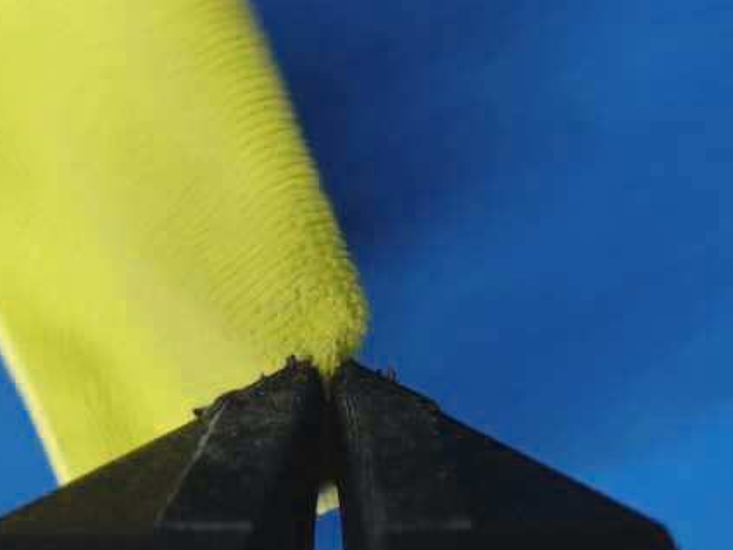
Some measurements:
Question: Estimate depth: point [235, 514]. Use metres. Roughly is fine. Answer in a sentence.
Answer: By my estimate, point [235, 514] is 0.09 m from the camera.

Question: How far from the camera would you say point [426, 259] is? Use metres. Roughly is fine. Answer in a sentence.
Answer: In this image, the depth of point [426, 259] is roughly 0.28 m.

Question: Work out how far point [616, 345] is from the camera's viewpoint. Use metres. Roughly is fine. Answer in a sentence.
Answer: From the lens, point [616, 345] is about 0.27 m away.

Question: I want to know how far point [675, 366] is from the camera. Use metres. Roughly is fine. Answer in a sentence.
Answer: The camera is separated from point [675, 366] by 0.27 m.

Question: For this image, determine the depth of point [402, 226]. Use metres. Roughly is fine. Answer in a sentence.
Answer: The z-distance from the camera to point [402, 226] is 0.28 m.

Question: Estimate how far point [402, 226] lies from point [426, 259] in the physical scene. Use metres. Roughly is fine. Answer in a sentence.
Answer: In the real scene, point [426, 259] and point [402, 226] are separated by 0.01 m, point to point.

Question: What's the depth of point [554, 312] in this frame? Use metres. Roughly is fine. Answer in a sentence.
Answer: From the lens, point [554, 312] is about 0.28 m away.

